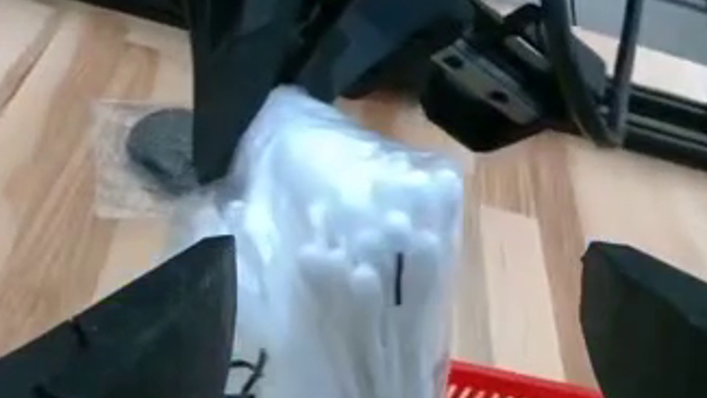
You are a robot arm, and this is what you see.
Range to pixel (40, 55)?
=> 18.2 in
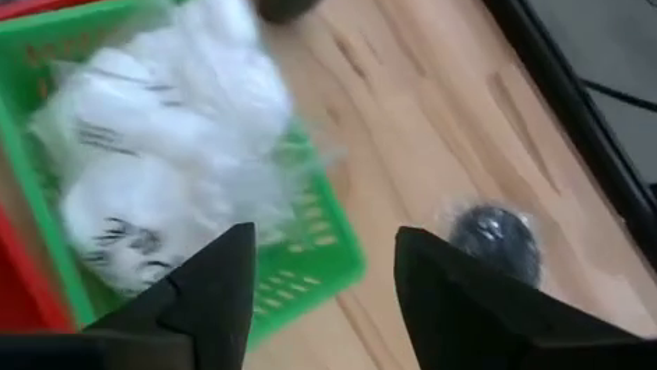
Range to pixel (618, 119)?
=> 76.0 in
